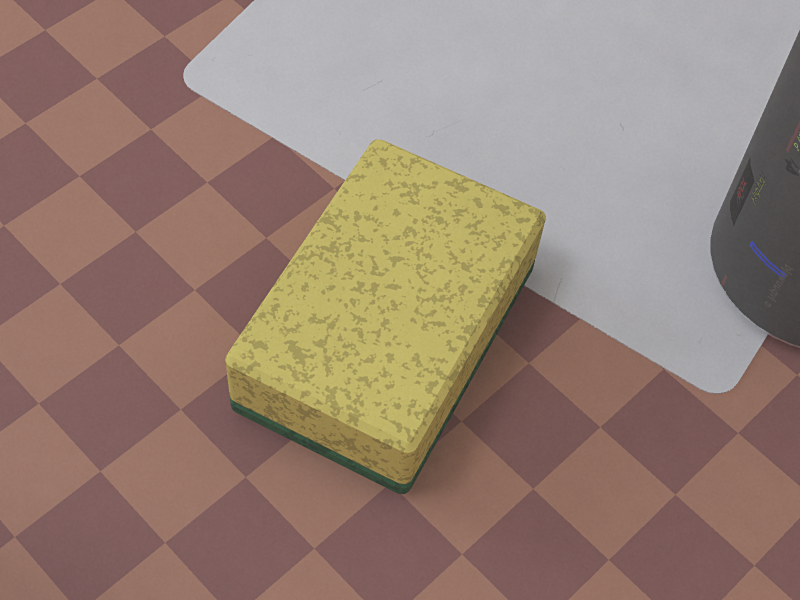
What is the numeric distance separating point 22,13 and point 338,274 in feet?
0.549

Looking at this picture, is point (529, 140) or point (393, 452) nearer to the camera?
point (393, 452)

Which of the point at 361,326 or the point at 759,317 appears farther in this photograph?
the point at 759,317

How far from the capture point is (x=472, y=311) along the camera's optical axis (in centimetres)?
37.3

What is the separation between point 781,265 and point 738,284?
0.077 ft

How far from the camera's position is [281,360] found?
36.2 centimetres

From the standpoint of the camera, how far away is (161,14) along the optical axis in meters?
0.465

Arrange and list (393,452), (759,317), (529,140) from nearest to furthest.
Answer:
(393,452)
(759,317)
(529,140)

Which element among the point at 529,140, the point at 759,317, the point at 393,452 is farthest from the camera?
the point at 529,140

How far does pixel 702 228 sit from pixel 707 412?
0.066 m

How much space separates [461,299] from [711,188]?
0.111 meters

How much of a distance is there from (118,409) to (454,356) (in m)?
0.099

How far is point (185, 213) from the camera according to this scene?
42.2 centimetres

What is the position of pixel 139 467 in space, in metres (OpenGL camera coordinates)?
(-0.073, -0.047, -0.377)

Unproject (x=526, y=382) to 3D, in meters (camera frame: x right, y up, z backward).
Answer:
(0.037, -0.024, -0.397)

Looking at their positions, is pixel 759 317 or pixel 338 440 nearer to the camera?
pixel 338 440

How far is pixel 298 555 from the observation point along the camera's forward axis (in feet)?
1.200

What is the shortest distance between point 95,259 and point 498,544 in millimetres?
150

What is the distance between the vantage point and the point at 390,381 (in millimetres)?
360

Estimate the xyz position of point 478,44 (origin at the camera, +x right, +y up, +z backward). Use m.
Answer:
(0.027, 0.088, -0.465)

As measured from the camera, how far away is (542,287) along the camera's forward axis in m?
0.415

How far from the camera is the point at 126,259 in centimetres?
41.2

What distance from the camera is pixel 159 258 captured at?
16.26 inches
